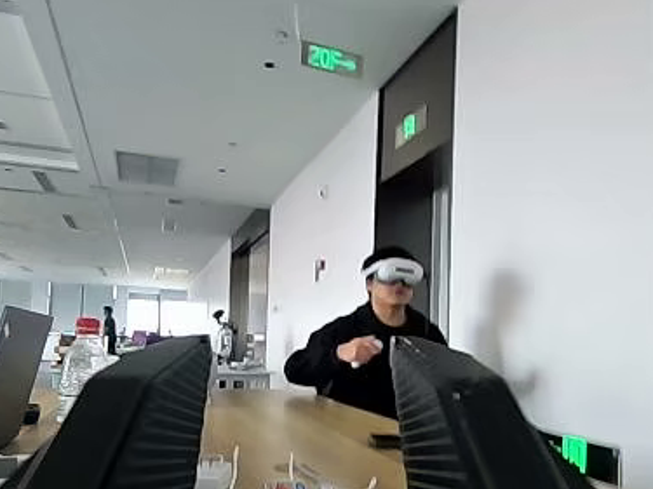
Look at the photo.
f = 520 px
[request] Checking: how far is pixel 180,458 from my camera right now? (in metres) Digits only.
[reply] 0.075
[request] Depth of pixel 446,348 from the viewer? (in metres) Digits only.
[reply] 0.084
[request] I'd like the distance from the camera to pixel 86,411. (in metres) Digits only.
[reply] 0.064
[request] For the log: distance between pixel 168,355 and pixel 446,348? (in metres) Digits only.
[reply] 0.045
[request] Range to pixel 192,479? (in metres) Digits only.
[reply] 0.081
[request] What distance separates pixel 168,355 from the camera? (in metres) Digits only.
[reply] 0.080
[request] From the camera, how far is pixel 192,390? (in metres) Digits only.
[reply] 0.084
